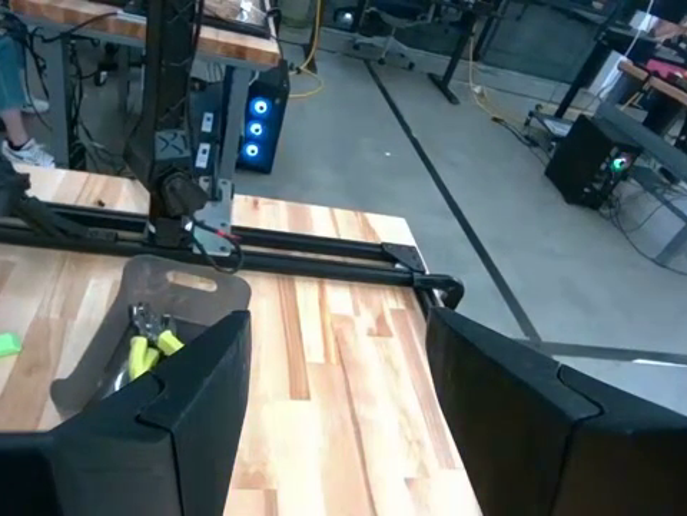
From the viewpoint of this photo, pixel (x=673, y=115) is 3.21 meters away.
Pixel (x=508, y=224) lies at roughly 2.86 meters from the camera.
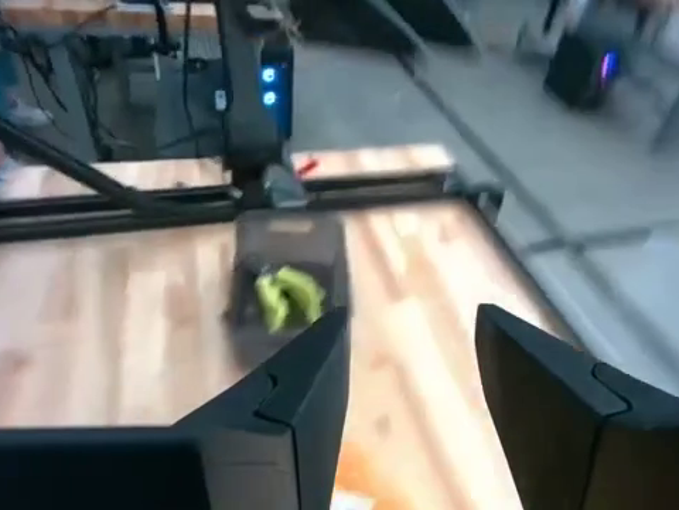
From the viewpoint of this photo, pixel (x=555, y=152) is 2.81 meters away.
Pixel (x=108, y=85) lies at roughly 2.77 meters from the camera.
